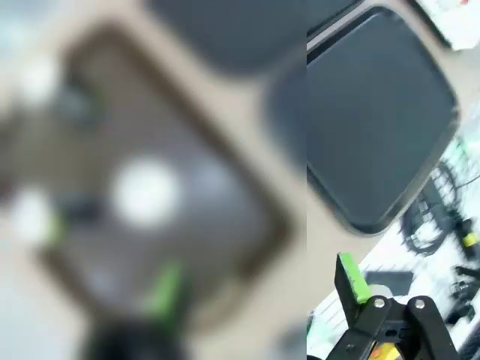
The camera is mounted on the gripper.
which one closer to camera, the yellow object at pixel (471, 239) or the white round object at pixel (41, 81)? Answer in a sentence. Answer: Of the two, the yellow object at pixel (471, 239) and the white round object at pixel (41, 81), the one nearest the camera is the white round object.
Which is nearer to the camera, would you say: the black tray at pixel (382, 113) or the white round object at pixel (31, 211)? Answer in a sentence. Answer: Between the black tray at pixel (382, 113) and the white round object at pixel (31, 211), the one more in the foreground is the white round object.
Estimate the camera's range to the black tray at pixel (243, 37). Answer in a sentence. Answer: Looking through the camera, the black tray at pixel (243, 37) is about 33.2 centimetres away.
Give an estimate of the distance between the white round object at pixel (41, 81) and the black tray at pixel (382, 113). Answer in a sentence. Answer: Measured in 3D, the distance from the white round object at pixel (41, 81) to the black tray at pixel (382, 113) is 50.2 centimetres.
